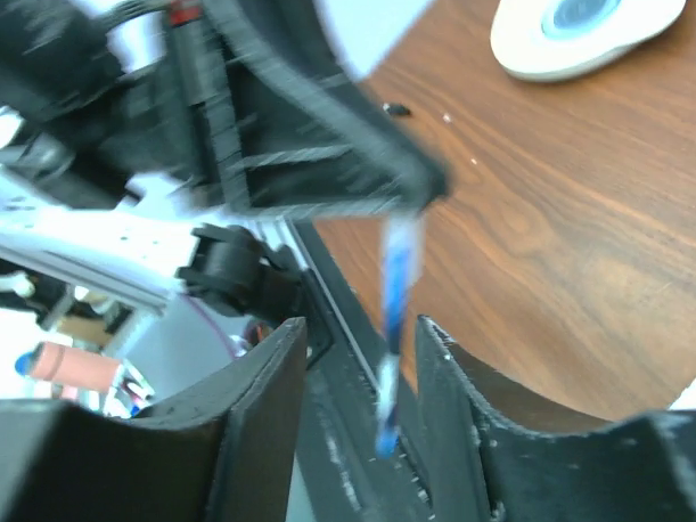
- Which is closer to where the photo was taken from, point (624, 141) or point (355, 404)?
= point (624, 141)
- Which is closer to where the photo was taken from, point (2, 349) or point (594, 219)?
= point (594, 219)
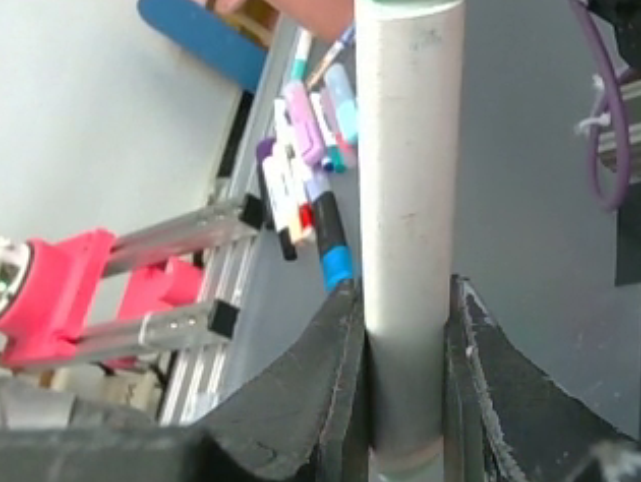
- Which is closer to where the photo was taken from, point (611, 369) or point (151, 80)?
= point (611, 369)
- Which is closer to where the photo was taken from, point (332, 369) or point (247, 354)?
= point (332, 369)
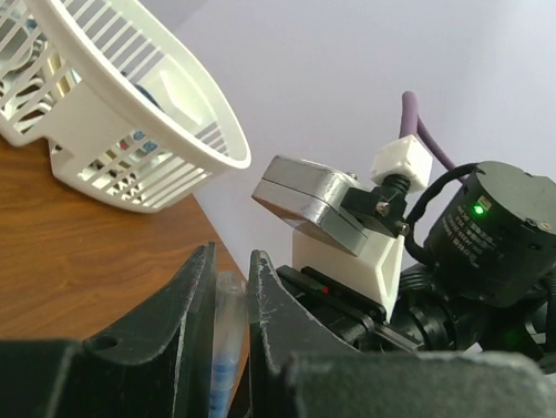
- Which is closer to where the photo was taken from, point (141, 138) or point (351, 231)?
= point (351, 231)
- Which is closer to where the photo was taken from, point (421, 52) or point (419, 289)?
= point (419, 289)
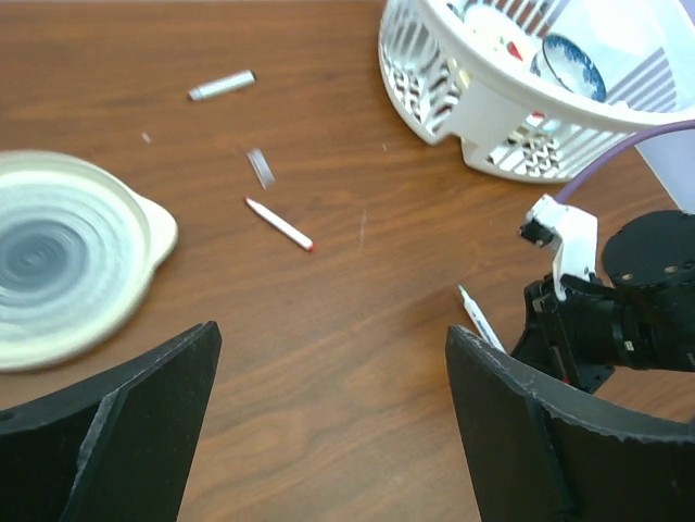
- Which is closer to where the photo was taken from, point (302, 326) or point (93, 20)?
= point (302, 326)
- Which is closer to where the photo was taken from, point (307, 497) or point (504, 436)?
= point (504, 436)
